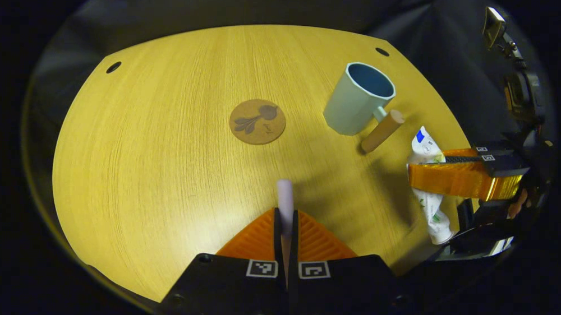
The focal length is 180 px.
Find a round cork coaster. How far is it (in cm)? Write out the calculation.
Location: (257, 121)
Edge pixels: (229, 121), (285, 121)
Apparent size = 285 - 229 = 56 px
Actual size ≈ 8.2 cm
Distance from the camera = focal length · actual size / apparent size = 180 · 8.2 / 56 = 26.4 cm
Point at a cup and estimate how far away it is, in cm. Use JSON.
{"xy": [349, 116], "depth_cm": 23.4}
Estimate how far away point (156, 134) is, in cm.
21.2
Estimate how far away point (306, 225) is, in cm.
11.8
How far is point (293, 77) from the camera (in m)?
0.333
